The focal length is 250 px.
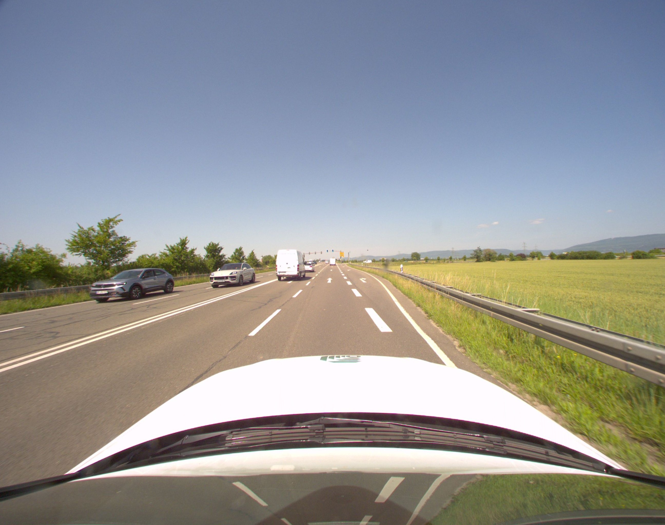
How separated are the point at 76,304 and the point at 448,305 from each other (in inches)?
619

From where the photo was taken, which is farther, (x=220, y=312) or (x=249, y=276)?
(x=249, y=276)

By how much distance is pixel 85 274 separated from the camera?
19157mm

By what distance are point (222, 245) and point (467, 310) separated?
42.3 m

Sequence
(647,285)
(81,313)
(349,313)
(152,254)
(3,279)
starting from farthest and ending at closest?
(152,254) → (647,285) → (3,279) → (81,313) → (349,313)

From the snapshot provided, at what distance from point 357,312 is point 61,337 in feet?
22.7

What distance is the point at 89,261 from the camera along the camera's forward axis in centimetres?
1955

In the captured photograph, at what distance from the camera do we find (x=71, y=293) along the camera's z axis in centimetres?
1269

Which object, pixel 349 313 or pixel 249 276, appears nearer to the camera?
pixel 349 313

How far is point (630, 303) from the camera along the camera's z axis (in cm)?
986

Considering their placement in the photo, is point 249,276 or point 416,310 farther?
point 249,276

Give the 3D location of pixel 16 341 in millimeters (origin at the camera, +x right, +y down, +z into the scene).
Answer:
(-6744, 1677, 5225)

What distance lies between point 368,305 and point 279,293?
17.9 ft

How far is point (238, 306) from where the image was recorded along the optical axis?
28.6ft

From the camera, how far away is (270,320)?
6597mm

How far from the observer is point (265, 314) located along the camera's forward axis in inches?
292

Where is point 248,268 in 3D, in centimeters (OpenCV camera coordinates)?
(-678, 58, 1908)

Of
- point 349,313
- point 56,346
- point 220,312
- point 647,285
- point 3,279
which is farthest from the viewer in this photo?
point 647,285

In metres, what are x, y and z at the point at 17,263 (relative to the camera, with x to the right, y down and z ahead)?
(-17.00, 0.13, 13.21)

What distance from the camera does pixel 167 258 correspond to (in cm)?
2894

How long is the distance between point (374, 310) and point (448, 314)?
7.96ft

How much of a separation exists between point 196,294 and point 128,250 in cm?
1477

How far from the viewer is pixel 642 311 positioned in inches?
335
